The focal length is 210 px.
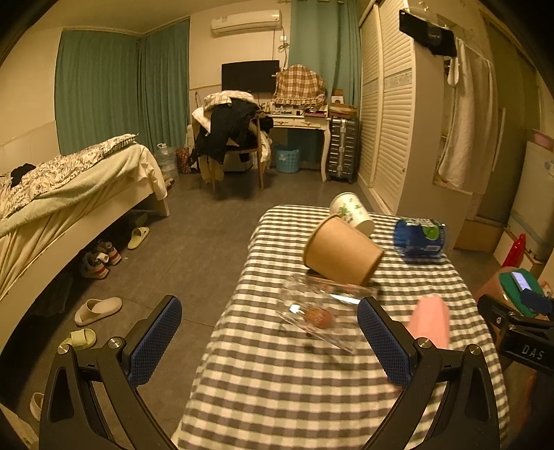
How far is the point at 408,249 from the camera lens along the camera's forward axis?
12.71 inches

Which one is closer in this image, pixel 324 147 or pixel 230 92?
pixel 230 92

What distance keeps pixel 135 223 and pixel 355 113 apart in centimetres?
240.5

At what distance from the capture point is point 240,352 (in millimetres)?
205

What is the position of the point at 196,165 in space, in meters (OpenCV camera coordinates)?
(-0.942, -0.922, 2.531)

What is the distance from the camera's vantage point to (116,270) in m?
1.029

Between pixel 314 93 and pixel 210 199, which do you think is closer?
pixel 210 199

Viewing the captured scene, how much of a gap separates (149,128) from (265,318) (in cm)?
374.3

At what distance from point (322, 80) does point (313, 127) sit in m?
0.736

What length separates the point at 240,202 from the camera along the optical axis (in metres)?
1.798

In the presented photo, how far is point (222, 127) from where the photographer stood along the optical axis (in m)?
1.386

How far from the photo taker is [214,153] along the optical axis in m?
1.575

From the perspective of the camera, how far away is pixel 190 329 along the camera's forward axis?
0.779m

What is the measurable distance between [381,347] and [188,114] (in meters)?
3.379

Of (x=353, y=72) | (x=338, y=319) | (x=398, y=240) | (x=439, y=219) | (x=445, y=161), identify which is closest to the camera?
(x=338, y=319)

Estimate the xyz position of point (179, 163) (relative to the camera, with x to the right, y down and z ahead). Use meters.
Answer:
(-1.214, -0.997, 2.575)

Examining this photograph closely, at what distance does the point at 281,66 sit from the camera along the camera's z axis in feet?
6.577

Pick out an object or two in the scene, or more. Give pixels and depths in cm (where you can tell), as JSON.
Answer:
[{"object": "brown paper cup", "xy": [342, 250], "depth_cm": 25.4}, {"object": "clear glass cup", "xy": [320, 313]}]
